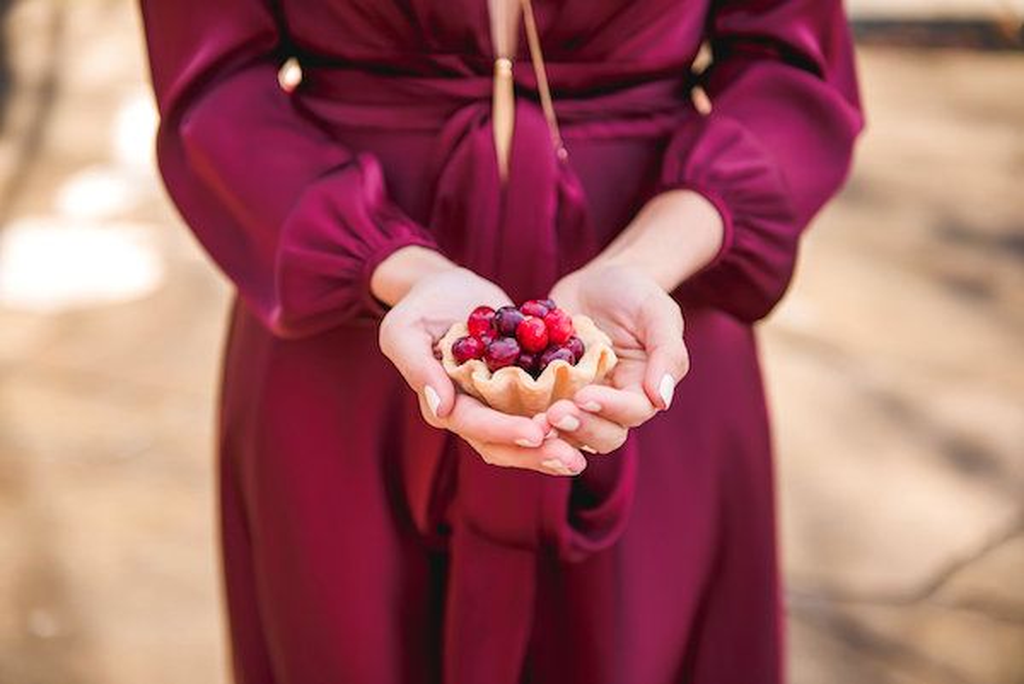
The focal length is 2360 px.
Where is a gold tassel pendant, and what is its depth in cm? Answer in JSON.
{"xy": [504, 113], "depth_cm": 124.8}
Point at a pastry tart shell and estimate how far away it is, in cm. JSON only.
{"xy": [521, 382], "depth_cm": 109.1}
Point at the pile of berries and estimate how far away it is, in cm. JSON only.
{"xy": [519, 336], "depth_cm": 110.7}
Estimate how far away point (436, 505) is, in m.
1.267
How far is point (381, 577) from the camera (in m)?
1.294
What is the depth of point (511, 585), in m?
1.261
